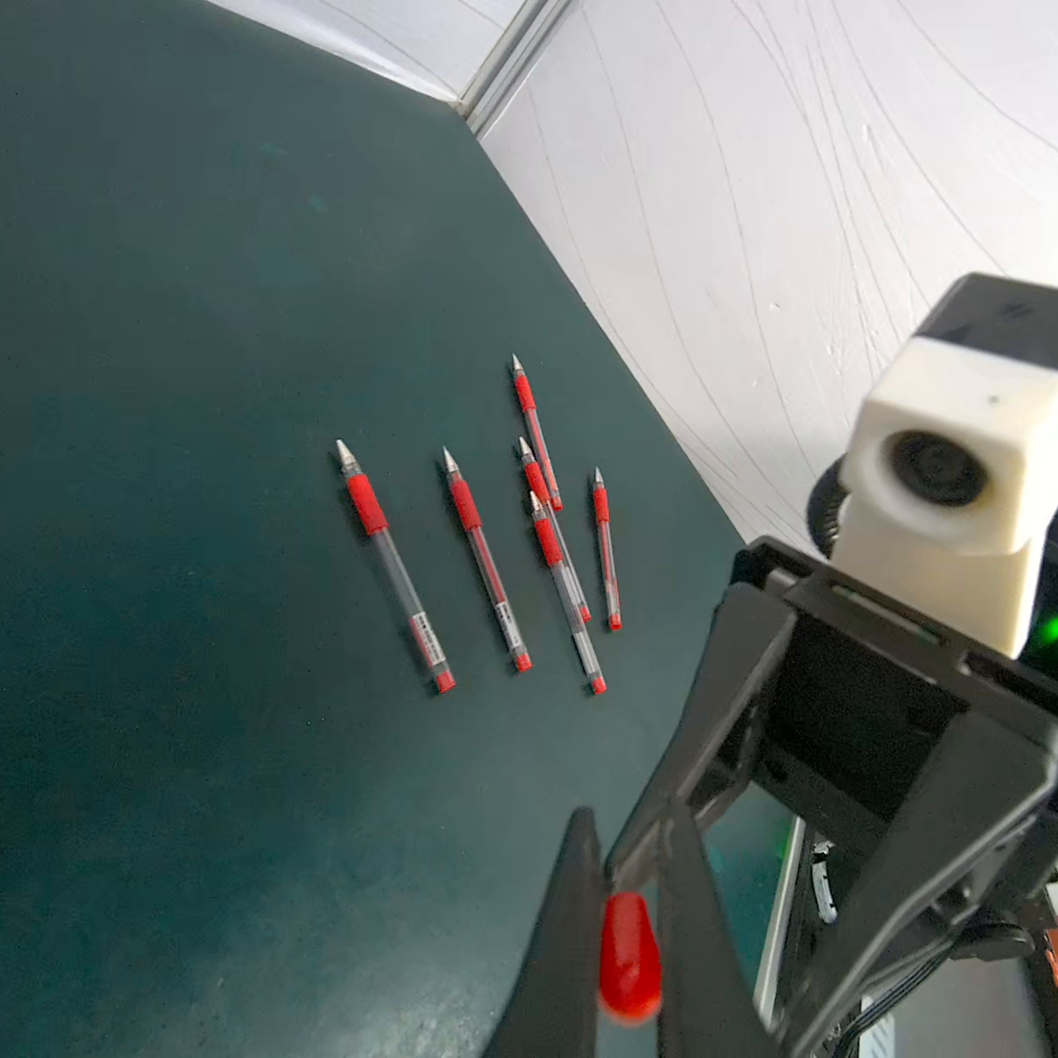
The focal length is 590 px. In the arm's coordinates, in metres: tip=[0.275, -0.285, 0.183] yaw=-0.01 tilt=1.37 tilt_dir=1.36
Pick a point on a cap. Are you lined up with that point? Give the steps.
Cap: pixel (629, 957)
Where the gripper would land if lowered straight down: (218, 1008)
Error right in the picture ≈ -0.003 m
Error up in the picture ≈ -0.015 m (measured in the arm's xy plane; from this camera angle, the point appears above the landing spot)
Picture right, in the arm's axes = (cos(yaw), sin(yaw)) = (cos(-0.01), sin(-0.01)) = (1.000, -0.010)
Picture up, in the arm's axes = (-sin(yaw), cos(yaw)) = (0.010, 1.000)
Move = error right · picture right + error up · picture up = -0.003 · (1.000, -0.010) + (-0.015) · (0.010, 1.000) = (-0.003, -0.015) m
Target = tip + move = (0.275, -0.285) + (-0.003, -0.015) = (0.272, -0.300) m
Length of the move = √((-0.003)² + (-0.015)²) = 0.015 m
Lined up (within 0.02 m)? 0.015 < 0.02, so yes
